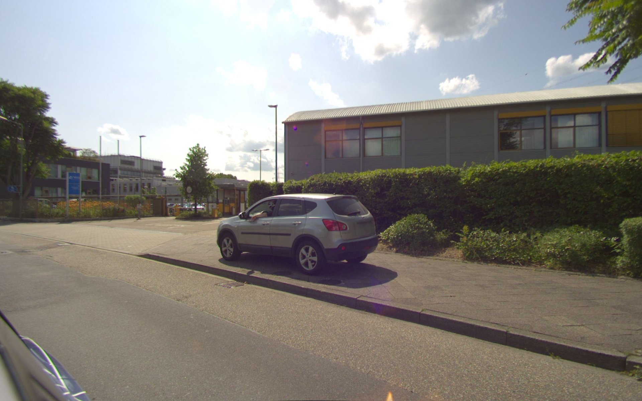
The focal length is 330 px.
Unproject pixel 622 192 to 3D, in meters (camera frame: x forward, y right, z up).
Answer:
(7.28, 6.67, 0.15)

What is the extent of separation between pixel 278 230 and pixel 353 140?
17068mm

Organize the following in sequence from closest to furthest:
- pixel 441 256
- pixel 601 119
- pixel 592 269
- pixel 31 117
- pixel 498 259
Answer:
pixel 592 269 → pixel 498 259 → pixel 441 256 → pixel 601 119 → pixel 31 117

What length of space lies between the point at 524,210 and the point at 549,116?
14633mm

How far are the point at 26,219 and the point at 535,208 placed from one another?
38080 mm

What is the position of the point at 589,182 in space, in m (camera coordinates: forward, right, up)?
(7.58, 6.22, 0.36)

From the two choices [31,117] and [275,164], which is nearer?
[275,164]

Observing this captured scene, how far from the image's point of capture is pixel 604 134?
18746mm

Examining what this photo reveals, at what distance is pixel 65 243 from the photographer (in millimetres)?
14296

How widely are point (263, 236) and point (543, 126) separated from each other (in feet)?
66.0

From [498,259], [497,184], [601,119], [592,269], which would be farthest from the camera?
[601,119]

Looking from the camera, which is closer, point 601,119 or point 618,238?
point 618,238

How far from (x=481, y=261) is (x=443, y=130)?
15.4 m

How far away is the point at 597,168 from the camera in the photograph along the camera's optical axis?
7.50 m

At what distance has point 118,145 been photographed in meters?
34.5

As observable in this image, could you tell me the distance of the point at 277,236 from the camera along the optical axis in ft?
22.9

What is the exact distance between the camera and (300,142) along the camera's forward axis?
24010mm

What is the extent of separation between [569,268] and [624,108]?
18.1 m

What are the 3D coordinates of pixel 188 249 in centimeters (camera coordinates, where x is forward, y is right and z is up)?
(1043, -400, -152)

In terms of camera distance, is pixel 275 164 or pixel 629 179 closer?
pixel 629 179

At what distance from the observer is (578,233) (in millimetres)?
6842

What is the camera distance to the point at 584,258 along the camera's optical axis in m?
6.49

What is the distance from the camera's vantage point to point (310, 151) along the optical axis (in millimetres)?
23811
